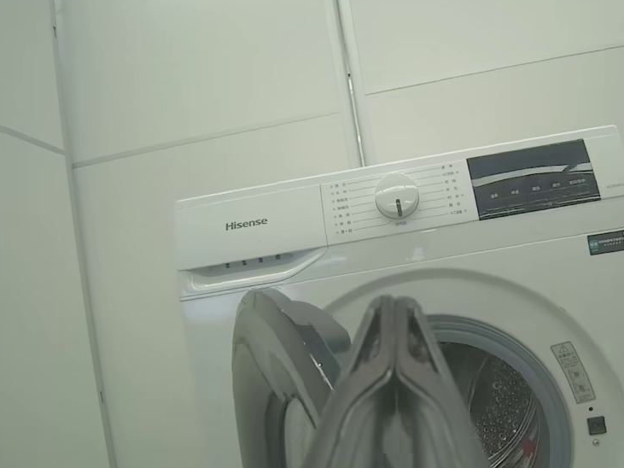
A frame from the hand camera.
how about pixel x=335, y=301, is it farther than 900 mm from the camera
No
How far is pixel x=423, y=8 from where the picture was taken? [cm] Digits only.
112.3
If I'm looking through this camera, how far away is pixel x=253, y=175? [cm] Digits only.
120.9
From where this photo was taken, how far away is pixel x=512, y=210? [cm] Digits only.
45.4
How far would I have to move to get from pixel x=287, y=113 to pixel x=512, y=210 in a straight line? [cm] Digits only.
87.6
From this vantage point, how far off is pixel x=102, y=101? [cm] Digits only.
137.6
